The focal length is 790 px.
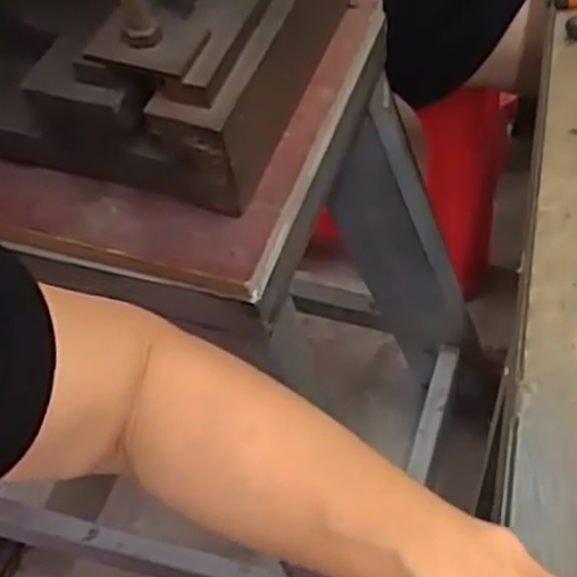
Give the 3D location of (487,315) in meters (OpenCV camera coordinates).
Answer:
(0.324, 0.043, 1.251)

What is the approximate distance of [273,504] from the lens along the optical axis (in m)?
0.329

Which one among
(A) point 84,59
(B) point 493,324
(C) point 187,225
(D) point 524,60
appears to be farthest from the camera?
(B) point 493,324

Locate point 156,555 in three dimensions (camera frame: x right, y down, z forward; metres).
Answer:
(-0.142, 0.298, 0.914)

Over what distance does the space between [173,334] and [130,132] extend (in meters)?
0.167

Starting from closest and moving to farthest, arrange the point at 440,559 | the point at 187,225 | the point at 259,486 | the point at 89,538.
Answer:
the point at 440,559 → the point at 259,486 → the point at 187,225 → the point at 89,538

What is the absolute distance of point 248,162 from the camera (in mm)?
504

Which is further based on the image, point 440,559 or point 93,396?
point 93,396

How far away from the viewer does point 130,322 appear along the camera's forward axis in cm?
37.2

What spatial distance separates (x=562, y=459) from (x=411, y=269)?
531mm

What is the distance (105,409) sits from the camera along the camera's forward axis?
1.123ft

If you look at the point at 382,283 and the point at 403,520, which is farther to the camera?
the point at 382,283

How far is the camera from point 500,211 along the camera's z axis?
1.419m

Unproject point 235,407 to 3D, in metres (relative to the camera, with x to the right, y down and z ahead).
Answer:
(-0.021, 0.051, 0.349)

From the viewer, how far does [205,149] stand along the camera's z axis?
0.474 m

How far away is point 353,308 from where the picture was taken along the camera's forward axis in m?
1.070

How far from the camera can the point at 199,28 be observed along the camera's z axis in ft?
1.572

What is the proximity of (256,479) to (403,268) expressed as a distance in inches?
22.84

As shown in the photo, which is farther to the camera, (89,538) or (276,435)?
(89,538)

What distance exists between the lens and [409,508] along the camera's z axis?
0.309 meters

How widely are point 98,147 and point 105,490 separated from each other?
0.641 metres

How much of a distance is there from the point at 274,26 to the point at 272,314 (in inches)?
7.31

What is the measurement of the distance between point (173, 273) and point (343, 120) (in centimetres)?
16.8
